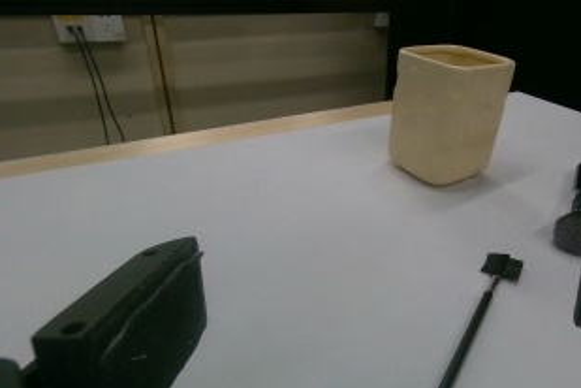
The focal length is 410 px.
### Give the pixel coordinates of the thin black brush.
(x=463, y=355)

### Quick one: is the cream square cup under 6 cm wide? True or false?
False

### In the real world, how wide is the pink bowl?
I can't tell, because I don't see any pink bowl.

